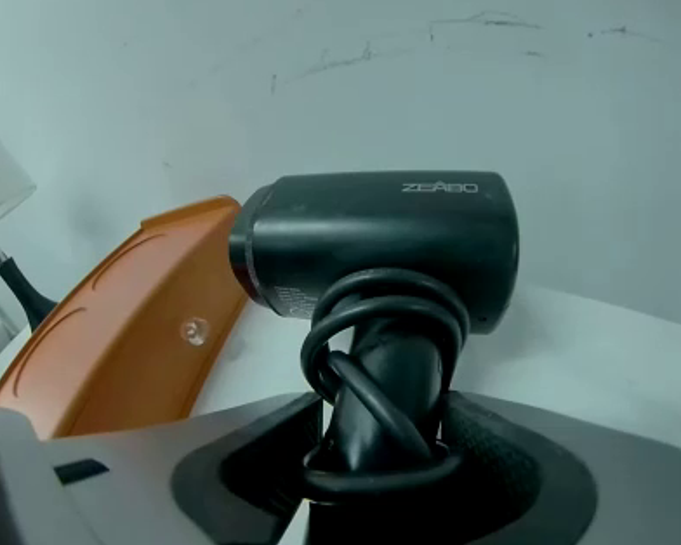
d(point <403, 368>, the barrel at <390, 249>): 4.4 centimetres.
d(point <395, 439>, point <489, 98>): 22.4 centimetres.
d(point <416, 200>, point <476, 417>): 8.1 centimetres.
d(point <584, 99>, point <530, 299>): 17.4 centimetres.
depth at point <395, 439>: 7.2 centimetres.
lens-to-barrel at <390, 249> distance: 9.8 centimetres.
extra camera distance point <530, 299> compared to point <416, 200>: 8.4 centimetres.
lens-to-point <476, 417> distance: 6.9 centimetres.
